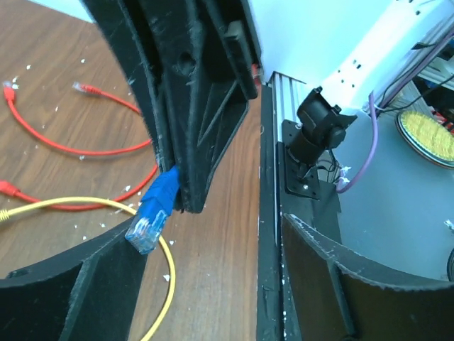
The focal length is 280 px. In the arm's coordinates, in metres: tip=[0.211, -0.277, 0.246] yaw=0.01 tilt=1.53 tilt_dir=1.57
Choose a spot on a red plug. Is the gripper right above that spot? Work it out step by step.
Red plug: pixel (8, 188)
Going straight down, the gripper lands at: (166, 314)
Gap right in the image ≈ -0.212 m
Gap up in the image ≈ 0.126 m
Image right, in the arm's axes = (cos(yaw), sin(yaw)) = (cos(0.01), sin(0.01)) = (1.000, 0.010)
Image up, in the arm's axes = (-sin(yaw), cos(yaw)) = (-0.010, 1.000)
Move = gap right * image right + gap up * image up = -0.212 * (1.000, 0.010) + 0.126 * (-0.010, 1.000) = (-0.213, 0.124) m
New position = tip + move = (0.211, -0.277) + (-0.213, 0.124) = (-0.002, -0.153) m
Distance to move = sqrt((-0.213)^2 + 0.124^2) = 0.246 m
Lined up (within 0.02 m)? 0.246 >= 0.02, so no
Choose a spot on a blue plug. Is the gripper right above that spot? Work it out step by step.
Blue plug: pixel (144, 232)
Going straight down, the gripper lands at: (166, 314)
Gap right in the image ≈ -0.034 m
Gap up in the image ≈ -0.023 m (measured in the arm's xy plane; from this camera angle, the point appears above the landing spot)
Image right, in the arm's axes = (cos(yaw), sin(yaw)) = (cos(0.01), sin(0.01)) = (1.000, 0.010)
Image up, in the arm's axes = (-sin(yaw), cos(yaw)) = (-0.010, 1.000)
Move = gap right * image right + gap up * image up = -0.034 * (1.000, 0.010) + (-0.023) * (-0.010, 1.000) = (-0.034, -0.023) m
New position = tip + move = (0.211, -0.277) + (-0.034, -0.023) = (0.177, -0.300) m
Distance to move = sqrt((-0.034)^2 + (-0.023)^2) = 0.041 m
Lined up (within 0.02 m)? 0.041 >= 0.02, so no
